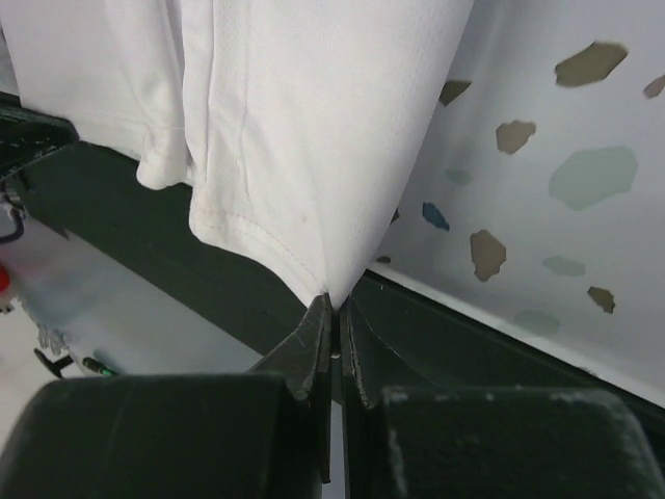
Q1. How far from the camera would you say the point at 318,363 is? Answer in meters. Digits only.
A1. 0.085

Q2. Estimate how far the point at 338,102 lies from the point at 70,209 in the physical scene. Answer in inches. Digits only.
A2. 11.7

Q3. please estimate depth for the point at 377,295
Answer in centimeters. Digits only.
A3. 17.5

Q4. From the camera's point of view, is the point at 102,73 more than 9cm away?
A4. yes

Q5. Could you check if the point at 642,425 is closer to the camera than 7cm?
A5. no

